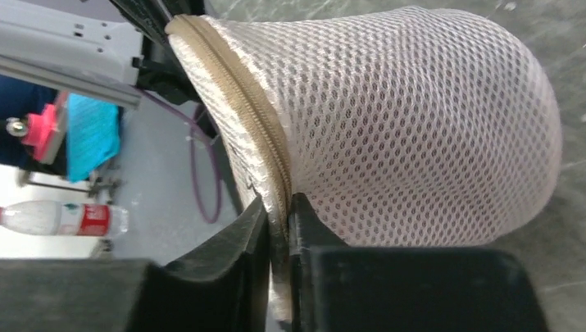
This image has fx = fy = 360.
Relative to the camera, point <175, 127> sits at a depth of 65.9 centimetres.
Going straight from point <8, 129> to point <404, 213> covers 149.7 centimetres.
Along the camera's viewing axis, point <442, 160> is 15.8 centimetres out.
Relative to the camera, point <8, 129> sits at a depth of 122.9 centimetres.
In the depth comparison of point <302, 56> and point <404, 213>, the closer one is point <302, 56>.
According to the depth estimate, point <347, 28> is 16.2 centimetres from the camera.
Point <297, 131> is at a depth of 13.0 centimetres.
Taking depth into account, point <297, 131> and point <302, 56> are 3.2 centimetres apart.
